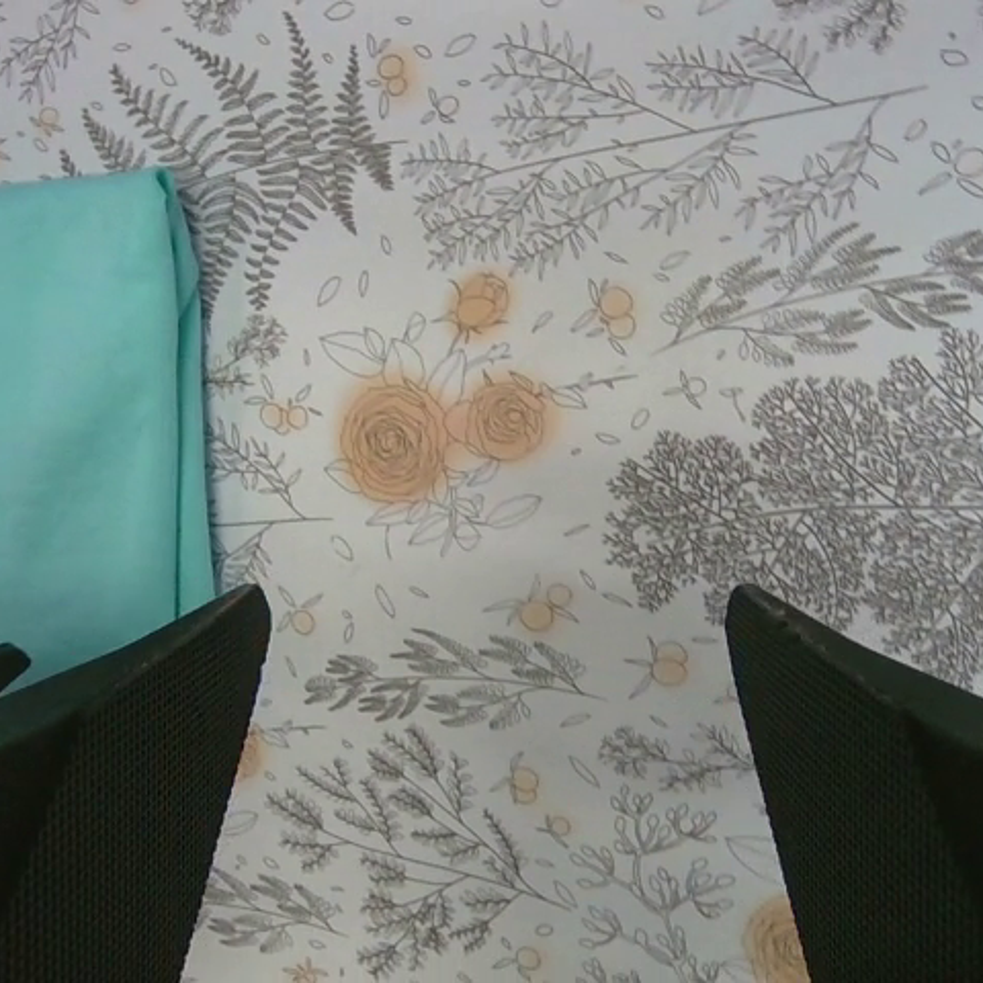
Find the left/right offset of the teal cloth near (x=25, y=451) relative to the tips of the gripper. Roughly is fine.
17cm left.
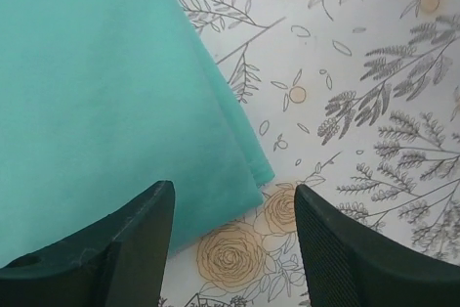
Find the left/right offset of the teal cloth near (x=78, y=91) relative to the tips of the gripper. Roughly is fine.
7cm left.
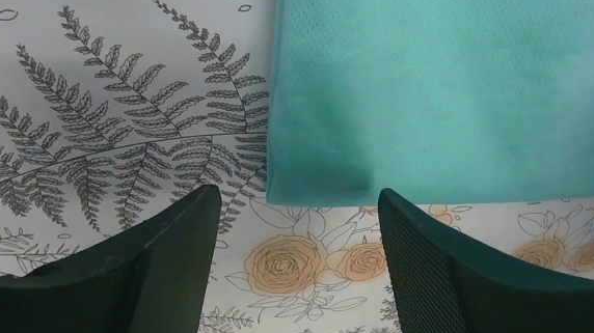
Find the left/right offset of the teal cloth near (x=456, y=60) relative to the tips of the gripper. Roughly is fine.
6cm right.
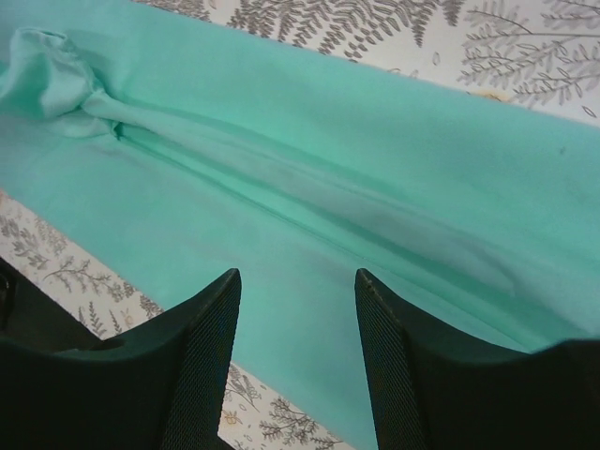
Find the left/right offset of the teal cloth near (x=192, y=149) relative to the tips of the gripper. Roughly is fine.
8cm left.
